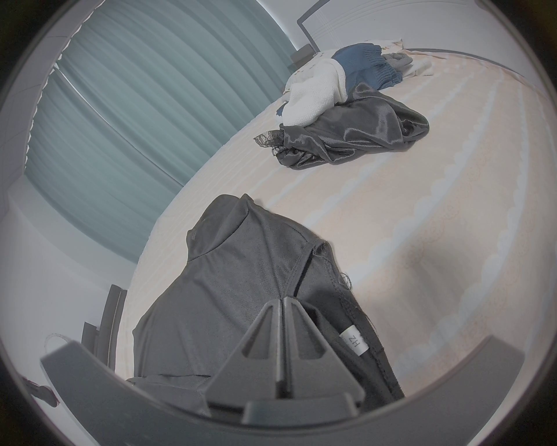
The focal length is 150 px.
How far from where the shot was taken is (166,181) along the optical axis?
1282 mm

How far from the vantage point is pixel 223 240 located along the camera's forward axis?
23.7 centimetres

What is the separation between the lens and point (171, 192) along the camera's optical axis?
1.370 m

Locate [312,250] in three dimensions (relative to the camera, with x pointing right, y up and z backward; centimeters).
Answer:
(3.1, -2.4, -13.2)

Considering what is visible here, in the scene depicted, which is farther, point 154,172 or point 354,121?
point 154,172

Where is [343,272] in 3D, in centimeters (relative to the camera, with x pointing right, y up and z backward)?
(5.5, -4.1, -11.8)

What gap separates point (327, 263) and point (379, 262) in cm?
4.3

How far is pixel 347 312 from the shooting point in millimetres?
96

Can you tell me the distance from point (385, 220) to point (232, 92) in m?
1.457

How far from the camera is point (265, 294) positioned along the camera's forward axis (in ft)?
0.471

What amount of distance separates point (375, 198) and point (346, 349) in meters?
0.133

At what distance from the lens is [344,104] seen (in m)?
0.189

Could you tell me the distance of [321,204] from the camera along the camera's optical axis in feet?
0.562

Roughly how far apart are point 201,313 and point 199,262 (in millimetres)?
92

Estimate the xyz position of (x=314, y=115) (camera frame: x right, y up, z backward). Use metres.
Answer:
(0.060, 0.174, -0.210)

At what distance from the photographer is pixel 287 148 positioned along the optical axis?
234 mm

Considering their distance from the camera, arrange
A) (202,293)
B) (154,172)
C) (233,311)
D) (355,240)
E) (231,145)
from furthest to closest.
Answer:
(154,172) → (231,145) → (202,293) → (233,311) → (355,240)

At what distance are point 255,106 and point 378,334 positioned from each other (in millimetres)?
1540

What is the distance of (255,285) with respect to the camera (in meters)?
0.156

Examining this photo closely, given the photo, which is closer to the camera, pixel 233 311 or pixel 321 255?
pixel 321 255

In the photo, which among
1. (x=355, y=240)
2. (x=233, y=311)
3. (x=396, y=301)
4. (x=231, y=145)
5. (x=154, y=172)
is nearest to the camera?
(x=396, y=301)

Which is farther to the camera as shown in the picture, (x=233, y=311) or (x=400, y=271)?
(x=233, y=311)

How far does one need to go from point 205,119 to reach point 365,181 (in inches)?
56.06
